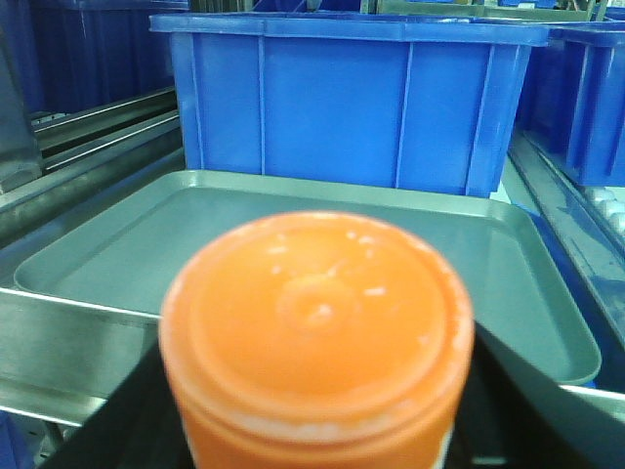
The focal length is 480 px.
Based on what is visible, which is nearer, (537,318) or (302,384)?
(302,384)

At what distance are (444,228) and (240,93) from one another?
232mm

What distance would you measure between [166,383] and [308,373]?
0.032m

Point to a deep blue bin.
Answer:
(342, 99)

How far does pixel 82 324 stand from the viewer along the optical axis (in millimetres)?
276

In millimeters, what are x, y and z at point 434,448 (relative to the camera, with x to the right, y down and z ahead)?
(19, 37, 78)

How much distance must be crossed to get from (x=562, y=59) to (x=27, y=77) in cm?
76.3

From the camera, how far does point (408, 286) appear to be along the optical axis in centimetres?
8.5

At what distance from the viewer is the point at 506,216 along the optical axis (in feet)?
1.442

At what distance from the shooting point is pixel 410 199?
468 millimetres

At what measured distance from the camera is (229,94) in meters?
0.475

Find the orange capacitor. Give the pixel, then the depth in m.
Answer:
(317, 336), 0.076 m

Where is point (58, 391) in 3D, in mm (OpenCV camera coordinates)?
(-154, 105, 295)

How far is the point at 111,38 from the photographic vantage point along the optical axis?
81.5 cm

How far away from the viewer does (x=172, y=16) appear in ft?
1.448

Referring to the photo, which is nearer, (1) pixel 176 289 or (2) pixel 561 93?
(1) pixel 176 289

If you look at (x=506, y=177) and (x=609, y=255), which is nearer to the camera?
(x=609, y=255)

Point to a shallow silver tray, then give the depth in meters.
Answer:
(116, 253), 0.371 meters

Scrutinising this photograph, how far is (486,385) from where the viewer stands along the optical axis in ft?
0.298

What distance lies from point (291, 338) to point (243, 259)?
20mm
